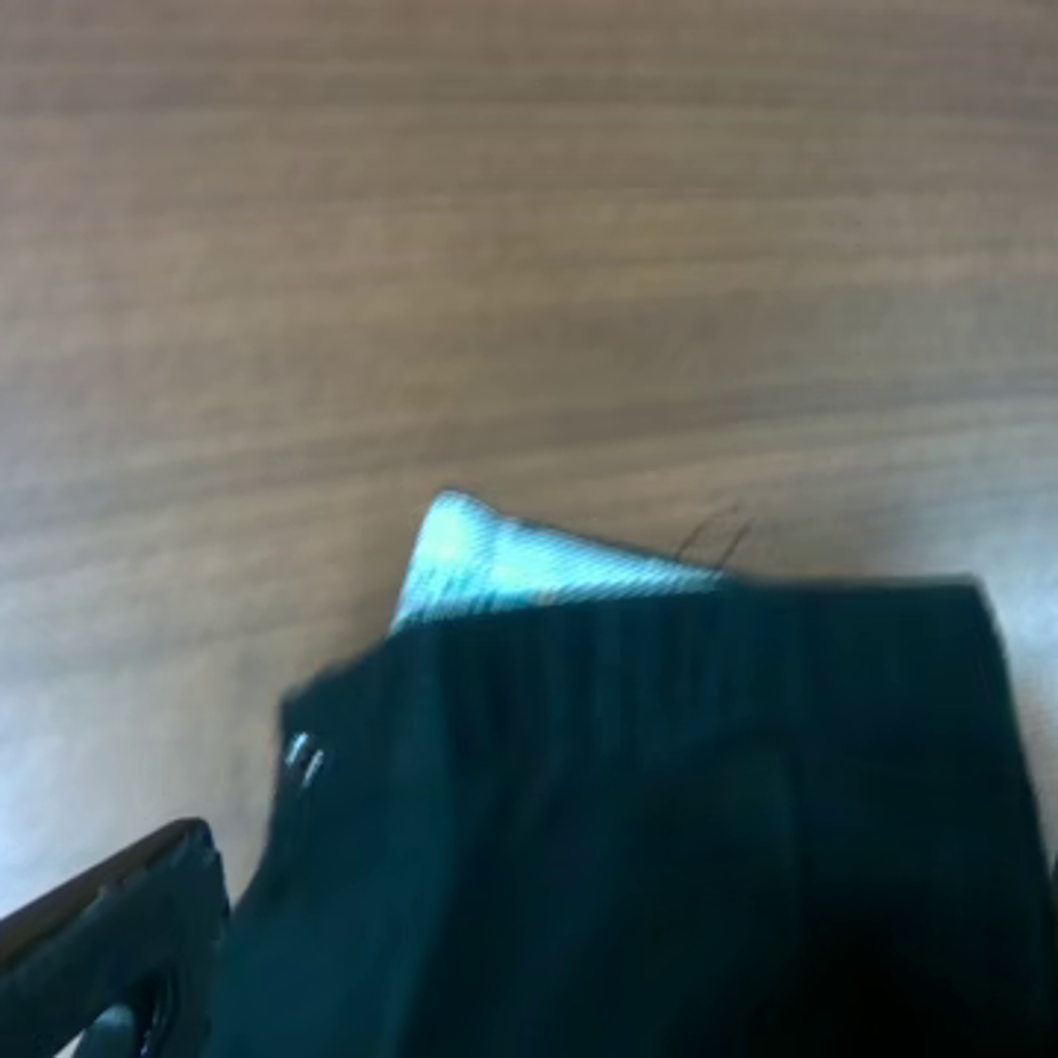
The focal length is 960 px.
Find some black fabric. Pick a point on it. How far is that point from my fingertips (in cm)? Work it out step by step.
Where the fingertips would meet: at (637, 869), depth ~ 9.5 cm
Black fabric: at (659, 839), depth ~ 29.1 cm
Ahead = object depth - fingertip depth = 29.1 - 9.5 = 19.6 cm
Right of the fingertips ~ 0.5 cm
Down from the fingertips ~ 6.0 cm
Distance = sqrt(ahead**2 + right**2 + down**2) = sqrt(19.6**2 + 0.5**2 + 6.0**2) = 20.5 cm
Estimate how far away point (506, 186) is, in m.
0.343
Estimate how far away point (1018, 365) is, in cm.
38.2
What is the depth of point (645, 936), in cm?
28.3
